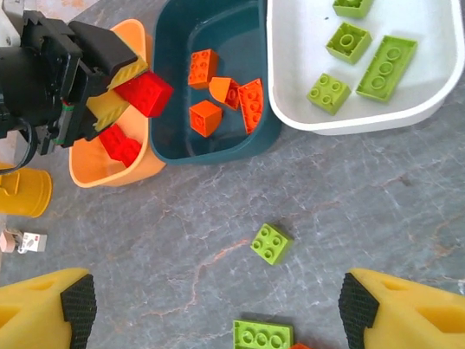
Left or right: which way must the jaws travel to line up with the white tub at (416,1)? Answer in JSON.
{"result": "right"}
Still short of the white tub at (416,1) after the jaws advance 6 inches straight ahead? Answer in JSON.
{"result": true}
